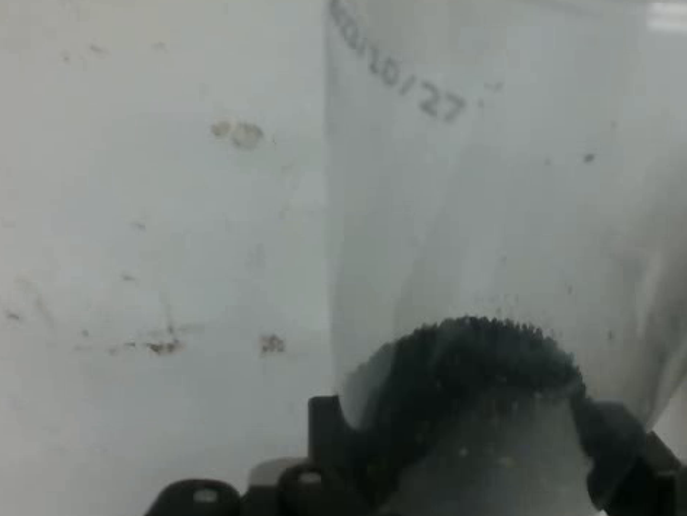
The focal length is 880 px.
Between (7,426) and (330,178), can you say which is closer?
(7,426)

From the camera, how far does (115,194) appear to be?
328 mm

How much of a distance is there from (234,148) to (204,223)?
0.122 feet

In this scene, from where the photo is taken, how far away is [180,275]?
305 millimetres

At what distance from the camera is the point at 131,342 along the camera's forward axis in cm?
29.0

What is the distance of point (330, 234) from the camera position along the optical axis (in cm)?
31.6

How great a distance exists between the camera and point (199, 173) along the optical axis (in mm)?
333

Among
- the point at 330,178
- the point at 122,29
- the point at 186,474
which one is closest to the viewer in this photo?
the point at 186,474

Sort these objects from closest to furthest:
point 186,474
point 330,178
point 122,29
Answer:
1. point 186,474
2. point 330,178
3. point 122,29

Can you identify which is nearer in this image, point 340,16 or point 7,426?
point 7,426

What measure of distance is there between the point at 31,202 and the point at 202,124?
72 millimetres

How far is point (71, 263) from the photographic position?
1.017 ft

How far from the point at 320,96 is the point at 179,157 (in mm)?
62

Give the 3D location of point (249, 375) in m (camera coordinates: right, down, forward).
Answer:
(-0.030, 0.038, 0.280)

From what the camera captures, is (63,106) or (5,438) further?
(63,106)

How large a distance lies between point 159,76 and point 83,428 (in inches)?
6.27

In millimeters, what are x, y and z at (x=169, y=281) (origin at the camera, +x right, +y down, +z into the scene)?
(-61, 8, 303)

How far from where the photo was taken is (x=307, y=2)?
389 millimetres

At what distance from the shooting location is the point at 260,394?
0.905 feet

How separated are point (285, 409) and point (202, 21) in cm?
19.3

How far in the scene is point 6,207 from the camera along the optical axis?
327 mm

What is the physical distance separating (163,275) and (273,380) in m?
0.059

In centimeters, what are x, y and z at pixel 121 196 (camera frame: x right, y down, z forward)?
(-8.3, -2.3, 32.8)
